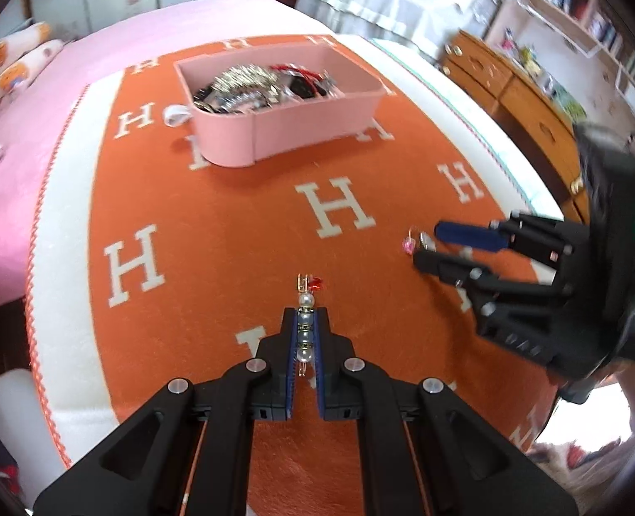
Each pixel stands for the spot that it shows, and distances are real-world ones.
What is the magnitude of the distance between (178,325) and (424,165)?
0.245 m

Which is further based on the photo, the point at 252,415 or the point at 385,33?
the point at 385,33

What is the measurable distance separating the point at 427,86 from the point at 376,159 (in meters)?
0.253

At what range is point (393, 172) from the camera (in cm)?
21.1

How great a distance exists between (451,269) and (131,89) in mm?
402

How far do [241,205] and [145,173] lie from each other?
0.307 feet

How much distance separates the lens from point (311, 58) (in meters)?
0.235

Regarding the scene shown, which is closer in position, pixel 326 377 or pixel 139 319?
pixel 326 377

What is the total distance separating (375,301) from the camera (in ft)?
0.525

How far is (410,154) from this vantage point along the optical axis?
22.7 cm

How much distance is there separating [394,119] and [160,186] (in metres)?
0.246

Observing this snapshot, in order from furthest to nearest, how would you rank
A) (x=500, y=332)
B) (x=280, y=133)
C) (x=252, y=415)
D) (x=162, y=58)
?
(x=162, y=58)
(x=280, y=133)
(x=500, y=332)
(x=252, y=415)

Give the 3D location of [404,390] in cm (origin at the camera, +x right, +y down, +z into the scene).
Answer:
(2.9, 4.4, 7.3)

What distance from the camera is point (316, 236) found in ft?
0.560

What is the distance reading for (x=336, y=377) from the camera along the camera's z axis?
0.078 meters

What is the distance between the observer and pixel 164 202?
0.160 metres

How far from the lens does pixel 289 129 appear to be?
17.5 cm

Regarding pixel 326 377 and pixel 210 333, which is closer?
pixel 326 377

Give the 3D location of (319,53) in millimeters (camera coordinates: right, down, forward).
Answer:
(6, -241, 233)

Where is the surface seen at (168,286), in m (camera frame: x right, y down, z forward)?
(-0.091, 0.019, 0.138)

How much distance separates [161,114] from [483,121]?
47.0 cm

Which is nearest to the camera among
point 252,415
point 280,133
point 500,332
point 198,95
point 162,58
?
point 252,415

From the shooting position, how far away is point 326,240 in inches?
6.72
